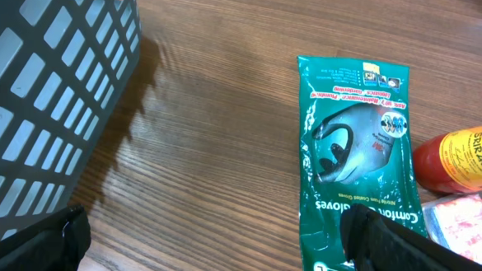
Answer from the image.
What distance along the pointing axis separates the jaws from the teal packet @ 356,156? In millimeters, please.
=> around 180 millimeters
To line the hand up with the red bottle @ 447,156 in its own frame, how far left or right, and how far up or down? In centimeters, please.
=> right: 23 centimeters, then down: 7 centimeters
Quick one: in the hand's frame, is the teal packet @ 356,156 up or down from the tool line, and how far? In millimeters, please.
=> down: 92 millimeters
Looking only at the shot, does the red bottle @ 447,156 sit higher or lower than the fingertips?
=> higher
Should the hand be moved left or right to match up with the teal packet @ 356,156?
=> right
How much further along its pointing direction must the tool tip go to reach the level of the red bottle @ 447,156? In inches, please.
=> around 6 inches
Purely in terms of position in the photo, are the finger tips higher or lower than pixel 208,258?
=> higher
